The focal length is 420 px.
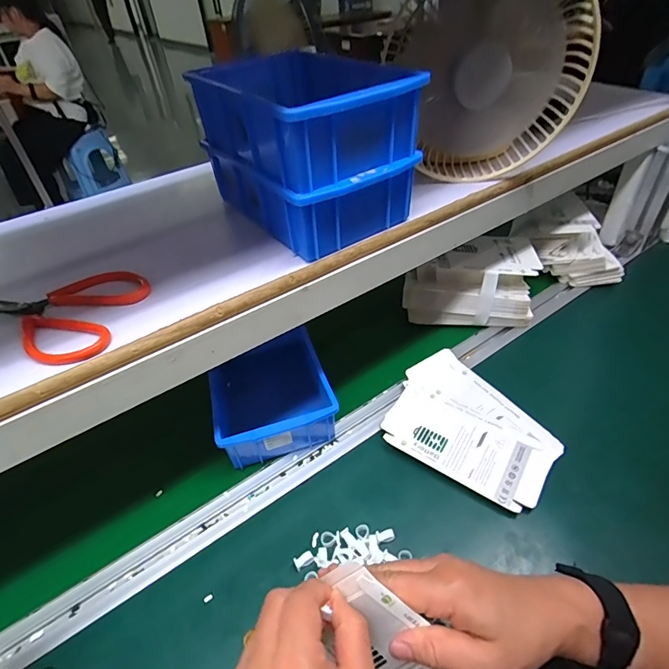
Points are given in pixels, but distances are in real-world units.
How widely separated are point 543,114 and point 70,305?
1.615ft

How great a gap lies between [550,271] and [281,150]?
1.782ft

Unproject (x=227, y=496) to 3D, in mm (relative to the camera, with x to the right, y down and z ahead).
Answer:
(-115, 174, 454)

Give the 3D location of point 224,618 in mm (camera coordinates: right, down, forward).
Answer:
(-97, 250, 372)

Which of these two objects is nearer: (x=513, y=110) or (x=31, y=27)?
(x=513, y=110)

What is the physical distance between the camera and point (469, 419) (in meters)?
0.48

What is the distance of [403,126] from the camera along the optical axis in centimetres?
34.2

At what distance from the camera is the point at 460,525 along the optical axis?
411mm

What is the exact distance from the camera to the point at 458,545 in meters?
0.40

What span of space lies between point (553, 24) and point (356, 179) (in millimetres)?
255

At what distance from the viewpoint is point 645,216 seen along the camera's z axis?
2.334ft

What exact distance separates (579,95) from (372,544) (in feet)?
1.55

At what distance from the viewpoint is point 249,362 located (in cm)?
55.1

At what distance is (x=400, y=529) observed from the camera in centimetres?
40.7

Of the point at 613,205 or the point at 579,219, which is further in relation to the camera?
the point at 613,205

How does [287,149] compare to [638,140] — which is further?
[638,140]

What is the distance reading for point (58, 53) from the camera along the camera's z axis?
2058mm

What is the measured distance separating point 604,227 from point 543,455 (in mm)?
514

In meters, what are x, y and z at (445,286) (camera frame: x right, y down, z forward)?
(0.160, -0.069, 0.608)

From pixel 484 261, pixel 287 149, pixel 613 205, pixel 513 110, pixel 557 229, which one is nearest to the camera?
pixel 287 149

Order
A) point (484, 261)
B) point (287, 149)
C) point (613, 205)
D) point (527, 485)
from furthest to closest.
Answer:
point (613, 205) > point (484, 261) > point (527, 485) > point (287, 149)

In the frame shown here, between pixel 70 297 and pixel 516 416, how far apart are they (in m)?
0.46

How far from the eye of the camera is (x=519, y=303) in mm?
584
